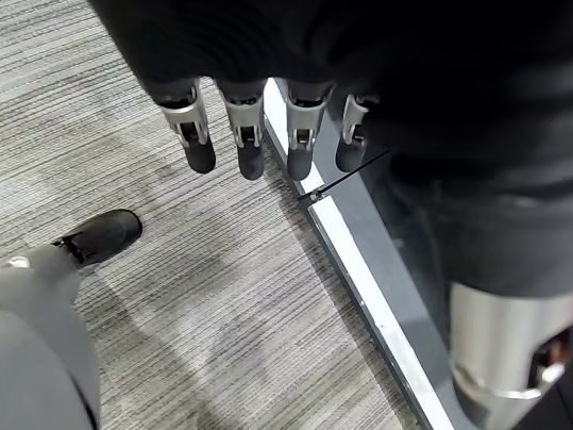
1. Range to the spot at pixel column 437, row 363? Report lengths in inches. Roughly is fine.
Approx. 22 in
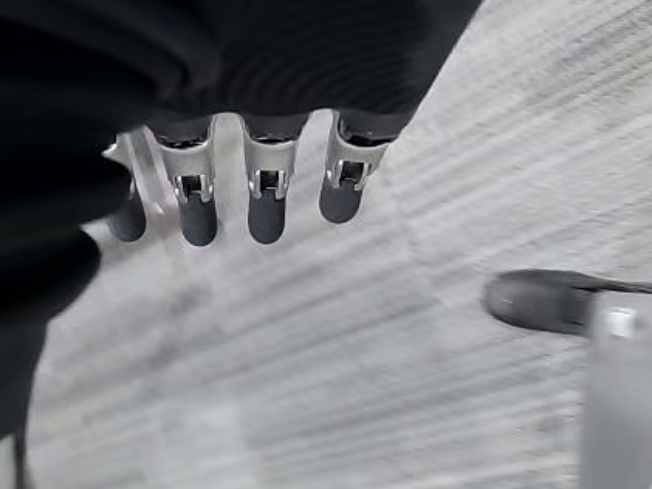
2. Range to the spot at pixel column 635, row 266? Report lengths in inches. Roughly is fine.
Approx. 23 in
